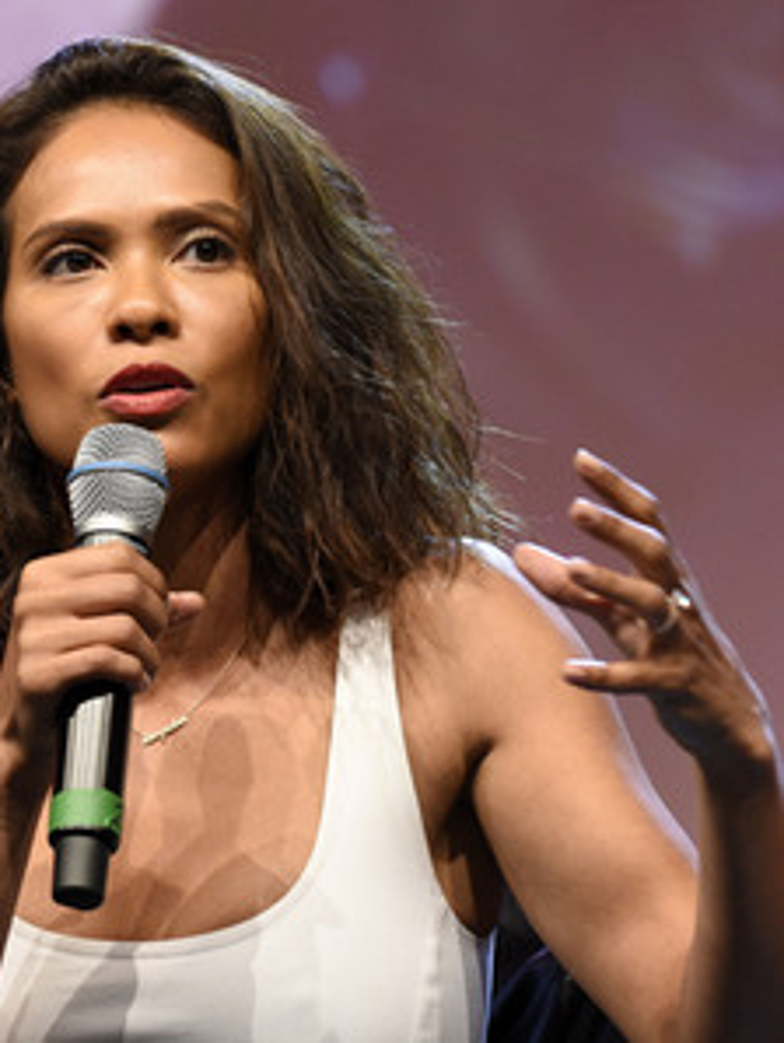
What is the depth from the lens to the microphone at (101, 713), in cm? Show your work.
Opposite edges: (122, 422), (95, 909)
True span across the line of sight ~ 23.8 cm
Span in pixels = sqrt((122 - 95)**2 + (909 - 422)**2) = 488 px
Focal length ~ 10950 px
Distance from the camera = focal length * true span / span in pixels = 10950 * 23.8 / 488 = 534.0 cm
